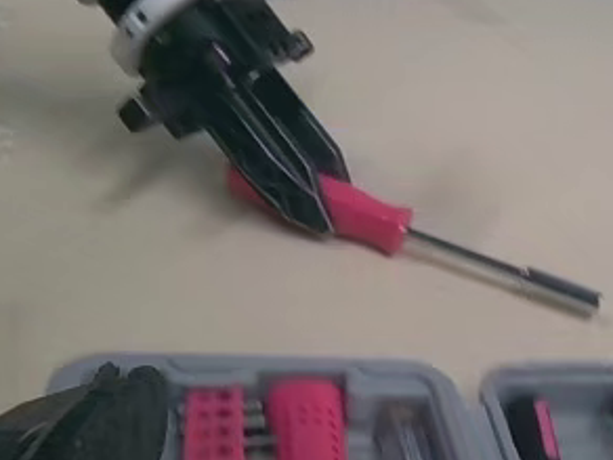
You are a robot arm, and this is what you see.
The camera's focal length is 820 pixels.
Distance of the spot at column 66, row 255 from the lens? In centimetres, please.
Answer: About 32.9cm
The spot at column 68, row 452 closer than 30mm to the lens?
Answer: No
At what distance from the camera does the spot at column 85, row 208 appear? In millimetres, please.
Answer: About 357mm
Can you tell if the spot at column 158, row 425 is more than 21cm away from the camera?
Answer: No
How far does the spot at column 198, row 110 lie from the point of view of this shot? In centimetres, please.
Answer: About 35.4cm
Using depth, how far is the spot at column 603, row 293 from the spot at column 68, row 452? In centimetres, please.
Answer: About 31.1cm
